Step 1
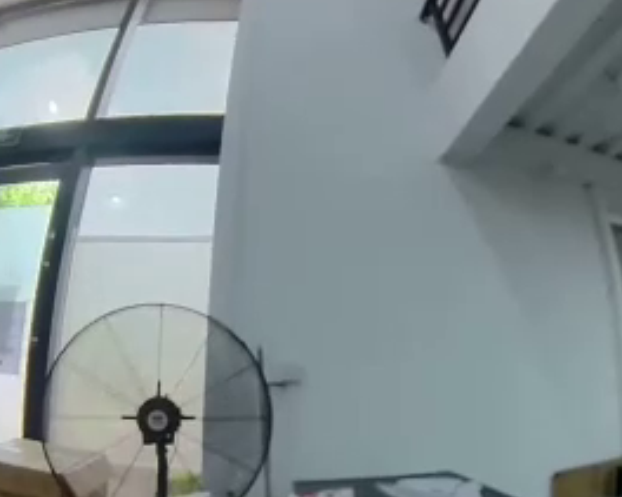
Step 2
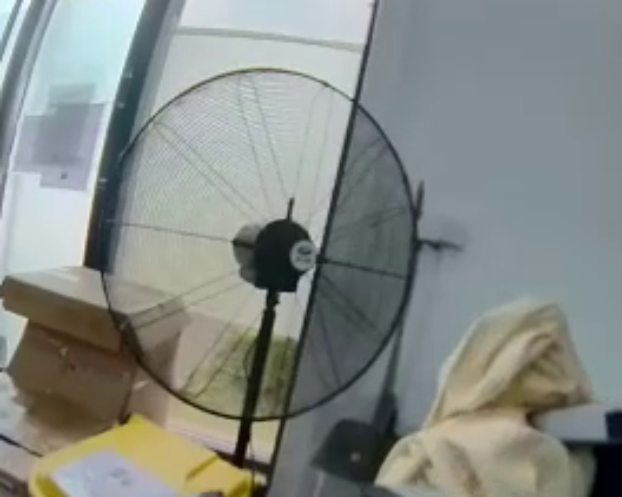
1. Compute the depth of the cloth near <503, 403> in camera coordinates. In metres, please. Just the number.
0.24
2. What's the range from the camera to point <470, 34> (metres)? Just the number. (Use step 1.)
1.61
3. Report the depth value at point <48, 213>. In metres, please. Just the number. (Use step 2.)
1.50
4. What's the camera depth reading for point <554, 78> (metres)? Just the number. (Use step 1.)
1.67
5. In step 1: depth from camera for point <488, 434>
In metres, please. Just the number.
1.45
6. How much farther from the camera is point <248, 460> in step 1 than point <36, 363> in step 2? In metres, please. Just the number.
0.29
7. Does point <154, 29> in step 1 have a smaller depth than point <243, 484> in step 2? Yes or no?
no
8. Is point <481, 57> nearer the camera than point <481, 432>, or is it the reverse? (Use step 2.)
point <481, 432>
